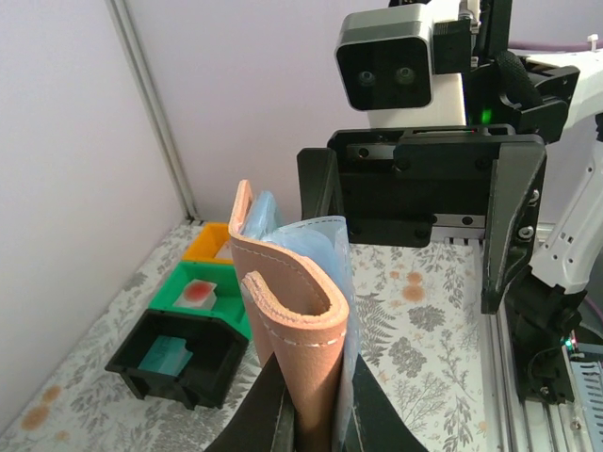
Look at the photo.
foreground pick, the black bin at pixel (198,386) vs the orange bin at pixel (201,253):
the black bin
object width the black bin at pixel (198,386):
13 centimeters
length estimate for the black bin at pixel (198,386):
19 centimeters
